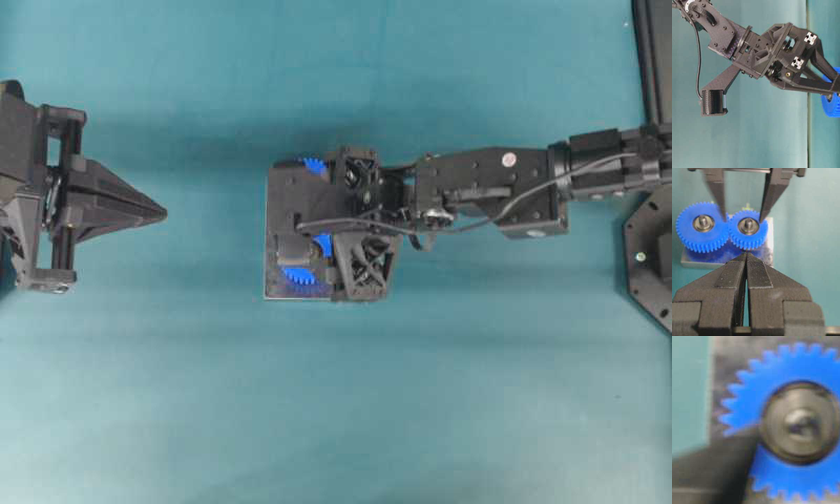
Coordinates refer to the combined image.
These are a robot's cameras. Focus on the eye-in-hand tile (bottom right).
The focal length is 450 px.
Q: Depth order question: does the surface at <819, 454> come after the surface at <697, 403> going away from the camera? Write 1 for yes and 0 for no.
A: 0
Q: What's the depth of the metal washer at <775, 443> in this frame, in centimetres?
A: ~18.0 centimeters
Q: What's the as-the-crow-flies distance from the smaller gear at <806, 478> to the shaft at <803, 424>, in centimetres?
A: ~2.5 centimeters
Q: need distance the surface at <697, 403> to the surface at <819, 454>
Answer in centimetres.
A: ~8.9 centimeters
